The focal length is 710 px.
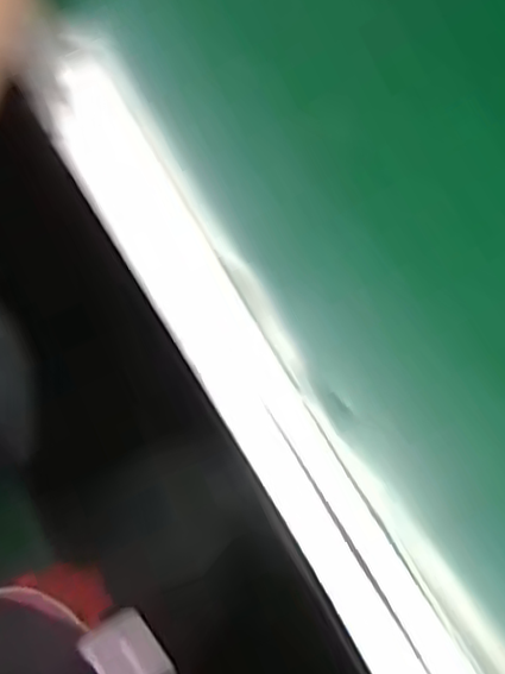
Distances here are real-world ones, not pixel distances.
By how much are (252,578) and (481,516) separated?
211 millimetres

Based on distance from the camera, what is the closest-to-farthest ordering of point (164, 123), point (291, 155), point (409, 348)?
point (164, 123) < point (291, 155) < point (409, 348)

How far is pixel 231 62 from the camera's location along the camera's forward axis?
0.542 metres

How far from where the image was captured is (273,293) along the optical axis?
2.252 ft

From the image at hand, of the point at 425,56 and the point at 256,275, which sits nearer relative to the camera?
the point at 425,56

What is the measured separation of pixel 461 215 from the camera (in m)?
0.664

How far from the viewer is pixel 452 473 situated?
682mm

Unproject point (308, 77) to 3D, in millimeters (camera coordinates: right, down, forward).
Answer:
(49, -224, 577)

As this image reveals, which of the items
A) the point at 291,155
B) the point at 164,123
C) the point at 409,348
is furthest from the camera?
the point at 409,348

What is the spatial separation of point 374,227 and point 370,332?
10.2 centimetres

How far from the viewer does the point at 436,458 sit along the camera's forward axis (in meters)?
0.688

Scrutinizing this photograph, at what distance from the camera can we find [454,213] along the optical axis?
2.175ft

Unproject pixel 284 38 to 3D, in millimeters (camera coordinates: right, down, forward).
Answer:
(27, -245, 543)

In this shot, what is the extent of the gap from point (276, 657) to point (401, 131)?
468mm

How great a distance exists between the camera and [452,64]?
0.592m

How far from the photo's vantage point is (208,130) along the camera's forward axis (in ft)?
1.914

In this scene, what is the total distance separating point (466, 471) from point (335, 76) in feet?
1.221

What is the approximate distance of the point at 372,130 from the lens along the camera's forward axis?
62.3 centimetres

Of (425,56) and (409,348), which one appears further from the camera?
(409,348)

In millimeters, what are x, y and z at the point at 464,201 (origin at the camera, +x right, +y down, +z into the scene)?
(199, -132, 659)

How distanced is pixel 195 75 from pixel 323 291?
0.249 m

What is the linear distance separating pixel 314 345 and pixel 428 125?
0.234 meters
